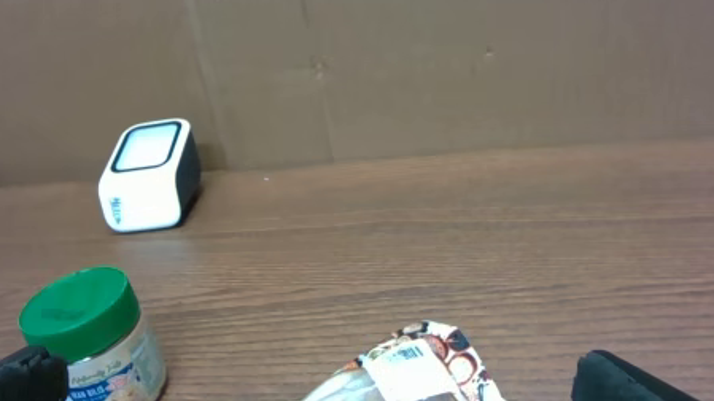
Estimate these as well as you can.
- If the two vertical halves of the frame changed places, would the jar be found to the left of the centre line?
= no
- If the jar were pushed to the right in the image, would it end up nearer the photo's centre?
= yes
